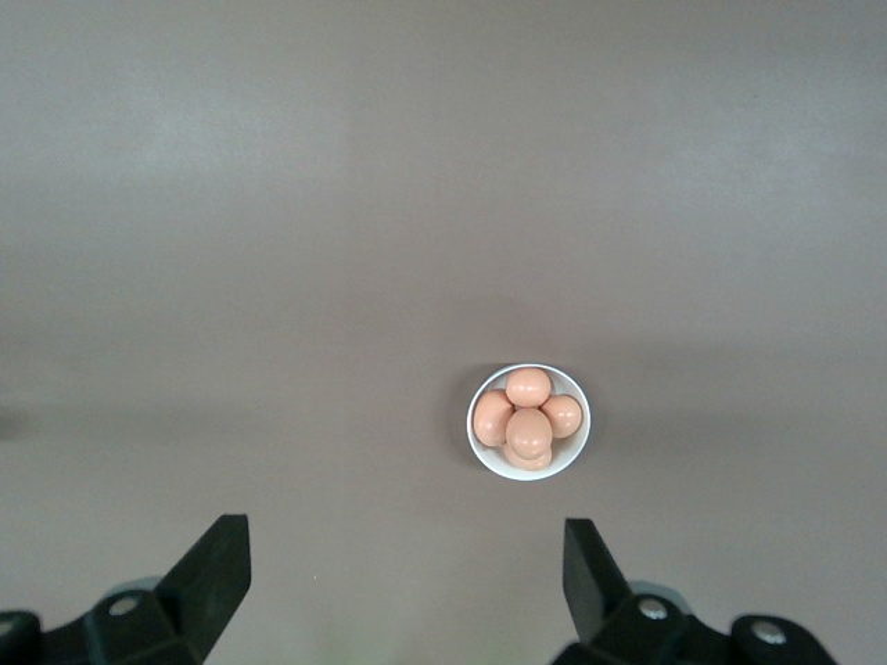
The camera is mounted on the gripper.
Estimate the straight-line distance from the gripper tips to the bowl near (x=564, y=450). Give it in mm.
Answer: 396
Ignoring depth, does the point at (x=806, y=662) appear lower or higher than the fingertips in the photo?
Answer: lower
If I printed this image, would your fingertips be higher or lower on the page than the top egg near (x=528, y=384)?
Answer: lower
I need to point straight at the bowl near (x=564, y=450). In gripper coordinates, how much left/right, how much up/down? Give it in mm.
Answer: right: 132; down: 99
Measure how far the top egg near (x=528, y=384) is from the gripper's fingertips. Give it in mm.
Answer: 347
